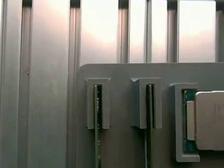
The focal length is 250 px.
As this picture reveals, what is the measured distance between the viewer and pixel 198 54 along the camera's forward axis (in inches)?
8.35

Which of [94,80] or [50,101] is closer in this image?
[94,80]

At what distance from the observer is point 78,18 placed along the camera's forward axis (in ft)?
0.696

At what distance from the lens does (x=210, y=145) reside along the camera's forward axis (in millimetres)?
184

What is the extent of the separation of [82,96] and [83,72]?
2.0 cm

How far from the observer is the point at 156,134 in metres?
0.195

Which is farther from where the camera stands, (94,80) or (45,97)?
(45,97)

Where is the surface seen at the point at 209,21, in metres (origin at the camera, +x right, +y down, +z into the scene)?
(0.079, -0.050, 0.216)

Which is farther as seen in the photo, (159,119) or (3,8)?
(3,8)

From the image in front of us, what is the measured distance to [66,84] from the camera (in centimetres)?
20.1

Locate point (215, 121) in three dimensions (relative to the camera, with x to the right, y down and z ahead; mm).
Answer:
(75, 27, 186)

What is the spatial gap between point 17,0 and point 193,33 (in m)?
0.147

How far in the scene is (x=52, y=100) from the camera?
19.9 cm

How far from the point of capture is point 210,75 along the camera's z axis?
20.4cm

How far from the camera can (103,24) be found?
0.686 feet

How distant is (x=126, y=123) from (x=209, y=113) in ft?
0.198

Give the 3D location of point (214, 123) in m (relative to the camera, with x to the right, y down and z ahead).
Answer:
(0.074, 0.029, 0.186)

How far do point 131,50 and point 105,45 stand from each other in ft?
0.072

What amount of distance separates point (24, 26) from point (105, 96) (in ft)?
0.314

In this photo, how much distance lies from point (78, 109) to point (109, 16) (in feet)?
0.265

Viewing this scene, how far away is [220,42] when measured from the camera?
0.219m
